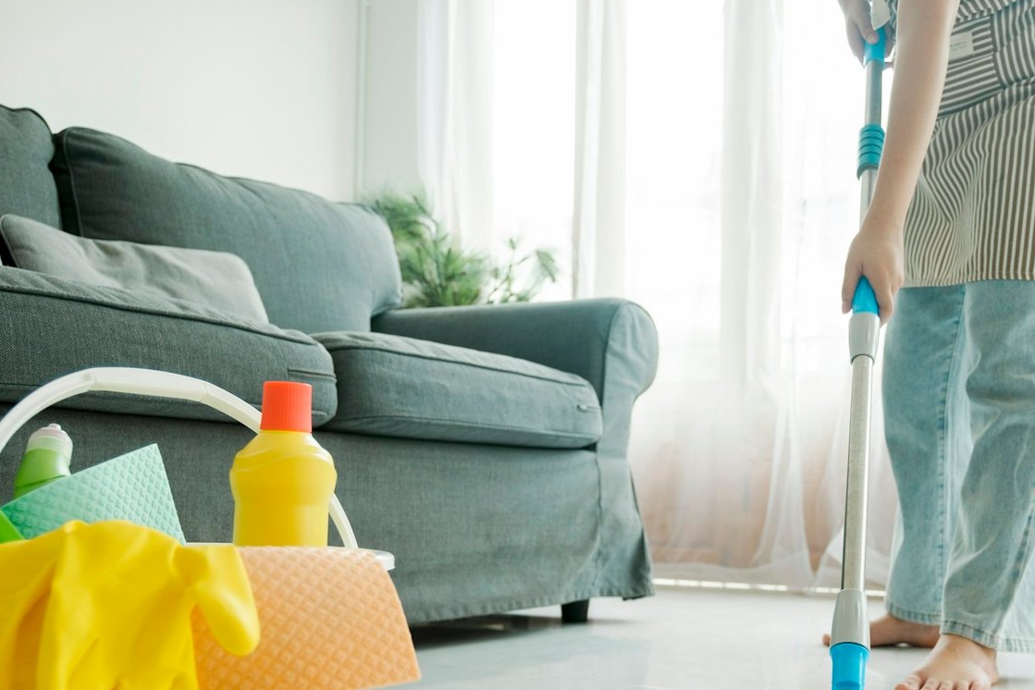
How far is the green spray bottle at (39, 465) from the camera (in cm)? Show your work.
Opposite edges: (53, 423), (31, 491)
Physical size: about 5.6 cm
Apparent size = sqrt((53 - 31)^2 + (491 - 423)^2) = 71 px
Focal length: about 1090 px
Distance from the camera = focal length * physical size / apparent size = 1090 * 5.6 / 71 = 86.0 cm
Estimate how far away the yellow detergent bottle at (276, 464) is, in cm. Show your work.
Opposite edges: (284, 381), (281, 546)
Physical size: about 11.9 cm
Apparent size = sqrt((284 - 281)^2 + (546 - 381)^2) = 165 px
Distance from the camera = focal length * physical size / apparent size = 1090 * 11.9 / 165 = 78.6 cm
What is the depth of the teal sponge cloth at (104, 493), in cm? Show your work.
Opposite edges: (9, 520), (167, 474)
Physical size: about 12.2 cm
Apparent size = sqrt((167 - 9)^2 + (520 - 474)^2) = 165 px
Distance from the camera = focal length * physical size / apparent size = 1090 * 12.2 / 165 = 80.6 cm
